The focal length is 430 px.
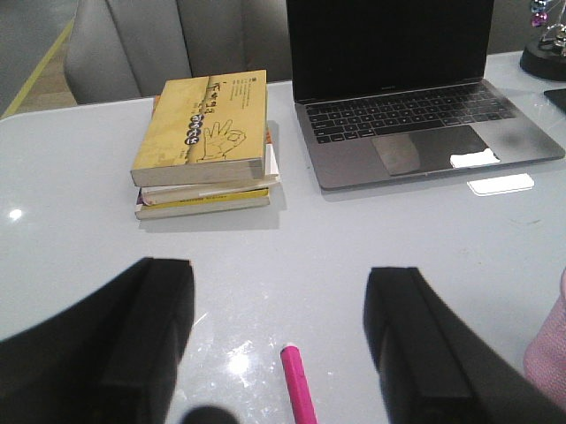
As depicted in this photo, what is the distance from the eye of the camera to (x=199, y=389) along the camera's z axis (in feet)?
1.134

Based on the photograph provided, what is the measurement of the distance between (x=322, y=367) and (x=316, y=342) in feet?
0.074

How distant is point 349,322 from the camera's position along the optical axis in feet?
1.254

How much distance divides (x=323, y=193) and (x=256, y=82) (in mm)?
190

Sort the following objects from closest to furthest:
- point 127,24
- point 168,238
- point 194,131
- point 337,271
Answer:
point 337,271 < point 168,238 < point 194,131 < point 127,24

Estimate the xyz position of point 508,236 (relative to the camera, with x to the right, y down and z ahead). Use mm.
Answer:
(229, 45, 446)

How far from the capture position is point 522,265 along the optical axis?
1.368ft

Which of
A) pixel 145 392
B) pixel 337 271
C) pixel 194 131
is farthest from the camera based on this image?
pixel 194 131

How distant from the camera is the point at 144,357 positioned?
80 mm

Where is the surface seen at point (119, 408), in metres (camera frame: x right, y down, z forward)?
(-0.027, 0.036, 0.073)

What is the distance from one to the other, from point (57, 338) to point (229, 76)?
57.7cm

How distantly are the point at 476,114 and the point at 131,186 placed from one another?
0.474 metres

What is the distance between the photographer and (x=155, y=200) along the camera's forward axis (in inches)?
19.35

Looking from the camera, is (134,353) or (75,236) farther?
(75,236)

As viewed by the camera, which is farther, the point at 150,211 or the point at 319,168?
the point at 319,168

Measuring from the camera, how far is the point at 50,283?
439 millimetres

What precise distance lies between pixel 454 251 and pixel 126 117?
51.5cm

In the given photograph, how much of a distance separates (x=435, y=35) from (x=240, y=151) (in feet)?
1.211

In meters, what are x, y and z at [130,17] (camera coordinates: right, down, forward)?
(-0.313, -0.359, 0.894)

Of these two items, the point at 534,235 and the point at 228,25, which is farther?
the point at 228,25

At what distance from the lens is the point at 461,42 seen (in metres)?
0.653

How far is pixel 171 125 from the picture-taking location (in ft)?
1.748

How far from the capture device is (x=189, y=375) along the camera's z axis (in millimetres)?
355
